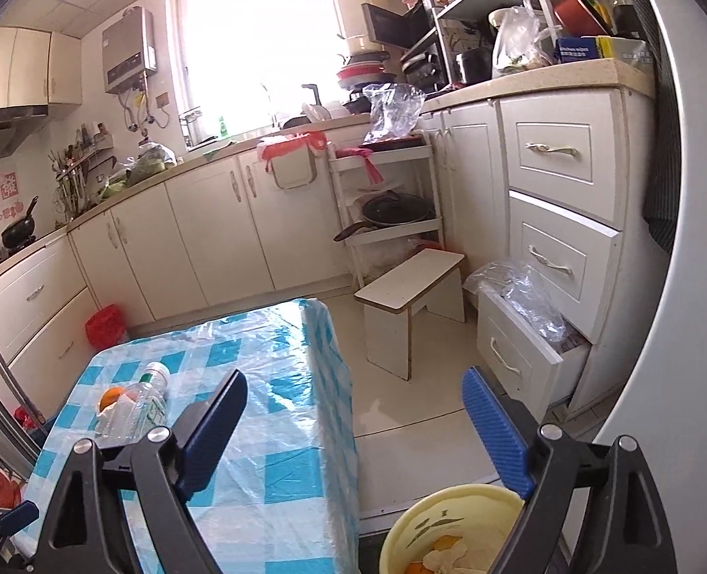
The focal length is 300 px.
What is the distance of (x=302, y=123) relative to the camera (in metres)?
1.235

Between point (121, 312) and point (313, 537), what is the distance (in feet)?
5.667

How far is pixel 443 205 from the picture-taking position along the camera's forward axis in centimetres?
106.1

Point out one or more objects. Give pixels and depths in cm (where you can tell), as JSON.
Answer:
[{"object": "pan rack", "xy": [408, 230], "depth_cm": 108.9}, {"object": "white stool", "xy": [411, 303], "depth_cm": 78.4}, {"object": "tablecloth", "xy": [282, 454], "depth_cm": 25.1}, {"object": "yellow bin", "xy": [404, 527], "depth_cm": 30.3}, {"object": "bottle", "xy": [143, 405], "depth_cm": 26.9}, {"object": "peel", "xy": [111, 398]}]

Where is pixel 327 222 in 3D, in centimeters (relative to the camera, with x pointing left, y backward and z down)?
(11.4, -128.1, -27.8)

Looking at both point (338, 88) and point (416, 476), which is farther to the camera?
point (338, 88)

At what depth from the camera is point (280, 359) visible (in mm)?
387

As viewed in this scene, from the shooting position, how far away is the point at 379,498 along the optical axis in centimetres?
54.7

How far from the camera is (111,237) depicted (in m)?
1.151

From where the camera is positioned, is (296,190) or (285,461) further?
(296,190)

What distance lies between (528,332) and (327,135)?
1032 millimetres

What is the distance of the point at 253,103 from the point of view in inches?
58.18

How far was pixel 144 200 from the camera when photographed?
1120 millimetres

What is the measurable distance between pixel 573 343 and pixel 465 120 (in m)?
0.631

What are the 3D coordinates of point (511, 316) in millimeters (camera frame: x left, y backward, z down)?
(-337, -577, 62)

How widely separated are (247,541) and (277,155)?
1121 millimetres

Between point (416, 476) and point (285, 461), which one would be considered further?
point (416, 476)

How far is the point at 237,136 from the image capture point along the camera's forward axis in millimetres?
1516
